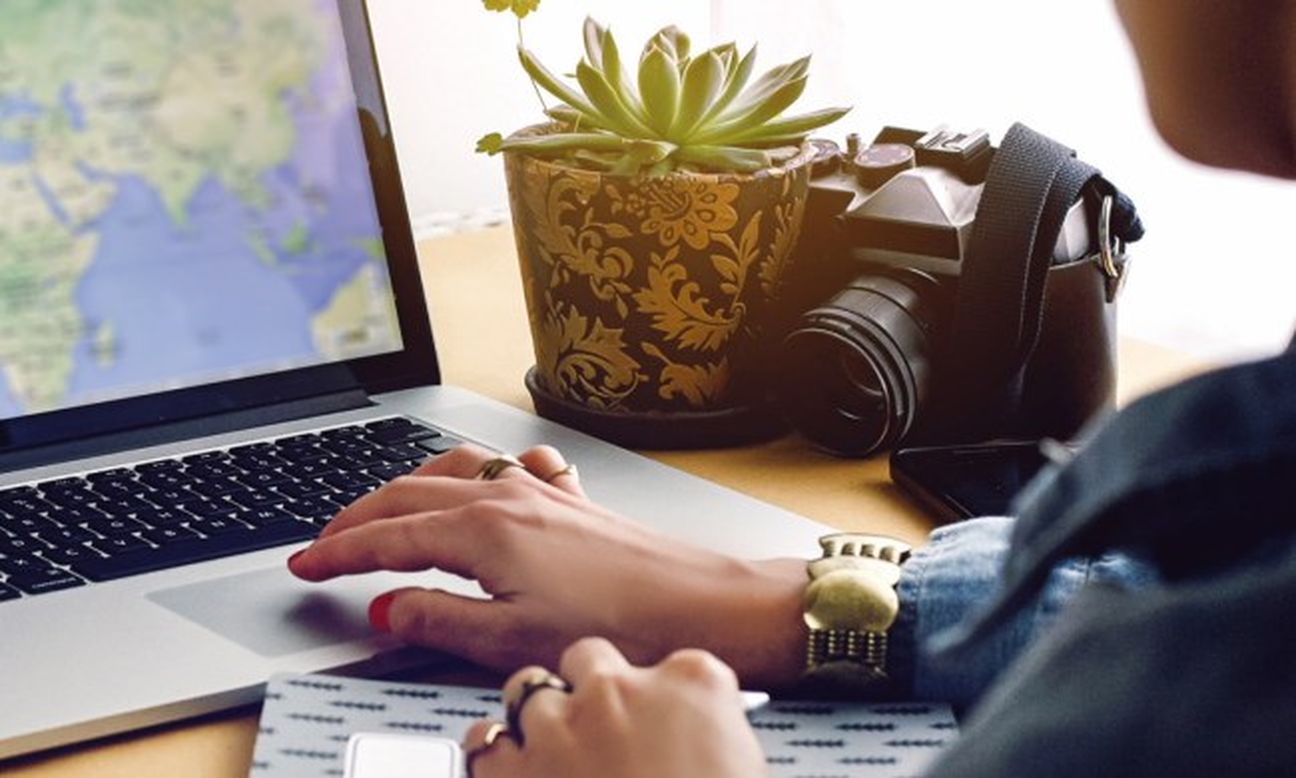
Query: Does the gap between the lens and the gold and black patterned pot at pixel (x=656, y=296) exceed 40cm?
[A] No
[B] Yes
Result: B
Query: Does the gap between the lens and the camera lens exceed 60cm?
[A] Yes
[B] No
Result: A
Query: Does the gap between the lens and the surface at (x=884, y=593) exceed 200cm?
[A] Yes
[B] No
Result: B
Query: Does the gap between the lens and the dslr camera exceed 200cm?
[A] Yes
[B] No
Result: B
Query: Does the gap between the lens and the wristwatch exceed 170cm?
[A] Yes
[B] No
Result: B
